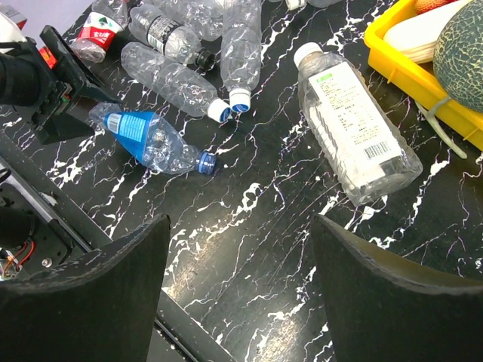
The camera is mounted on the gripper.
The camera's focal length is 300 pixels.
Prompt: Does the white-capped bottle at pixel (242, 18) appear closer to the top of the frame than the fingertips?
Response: Yep.

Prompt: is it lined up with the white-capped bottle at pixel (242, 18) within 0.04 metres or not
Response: Nope.

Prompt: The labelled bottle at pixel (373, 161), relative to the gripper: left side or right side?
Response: Right.

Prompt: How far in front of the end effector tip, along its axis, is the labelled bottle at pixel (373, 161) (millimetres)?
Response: 146 millimetres.

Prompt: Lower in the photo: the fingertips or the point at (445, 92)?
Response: The fingertips.

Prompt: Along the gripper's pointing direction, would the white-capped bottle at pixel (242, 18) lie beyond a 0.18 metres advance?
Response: Yep.

